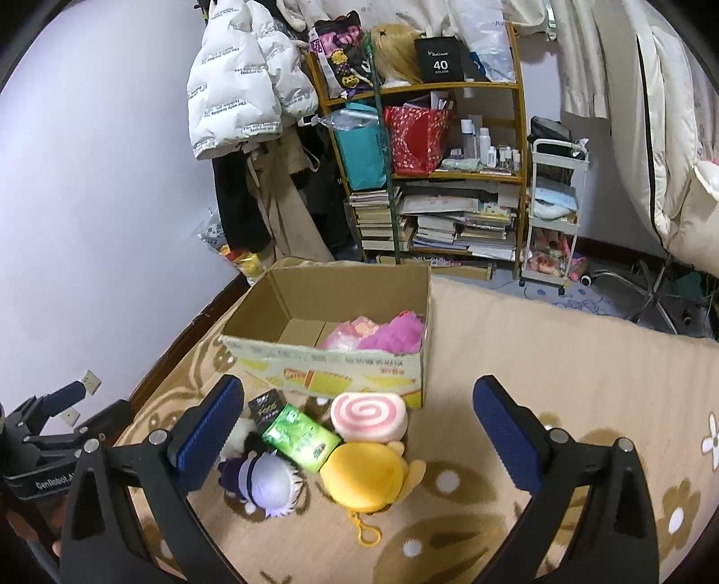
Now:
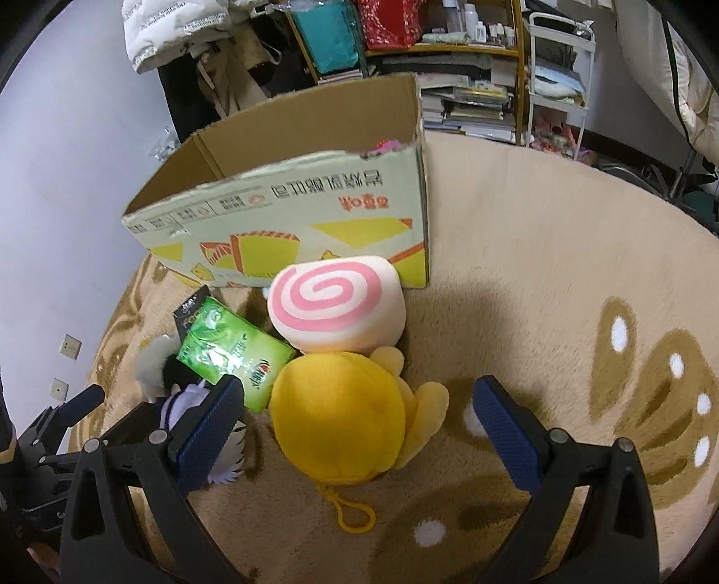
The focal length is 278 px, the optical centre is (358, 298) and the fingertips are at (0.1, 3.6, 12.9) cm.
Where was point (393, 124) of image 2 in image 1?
[410, 301]
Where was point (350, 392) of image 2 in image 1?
[372, 462]
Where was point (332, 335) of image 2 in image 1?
[367, 434]
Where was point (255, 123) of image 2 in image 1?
[316, 279]
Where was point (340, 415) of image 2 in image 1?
[368, 473]
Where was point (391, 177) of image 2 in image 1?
[407, 363]
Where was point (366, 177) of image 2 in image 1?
[395, 362]
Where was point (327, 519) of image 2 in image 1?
[350, 538]
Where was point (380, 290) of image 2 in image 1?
[395, 413]
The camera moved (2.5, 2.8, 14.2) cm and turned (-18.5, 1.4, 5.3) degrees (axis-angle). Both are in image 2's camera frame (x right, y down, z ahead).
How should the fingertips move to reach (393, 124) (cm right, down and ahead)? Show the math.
Same point in image 1: (410, 301)
Lens distortion: too large to triangulate
Depth by eye ~ 21.0 cm
Right of the camera ~ 3.1 cm
Down from the camera ~ -15.4 cm
From the fingertips = (right, down, depth) - fingertips = (3.1, -15.4, 21.0) - (0.1, 3.6, 12.9) = (3.0, -19.0, 8.1) cm
Between the fingers? no
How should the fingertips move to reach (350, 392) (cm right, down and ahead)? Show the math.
Same point in image 1: (372, 462)
Lens distortion: too large to triangulate
Depth by eye ~ 12.5 cm
Right of the camera ~ -0.4 cm
Down from the camera ~ 4.4 cm
From the fingertips = (right, down, depth) - fingertips = (-0.4, 4.4, 12.5) - (0.1, 3.6, 12.9) = (-0.5, 0.8, -0.4) cm
Between the fingers? yes
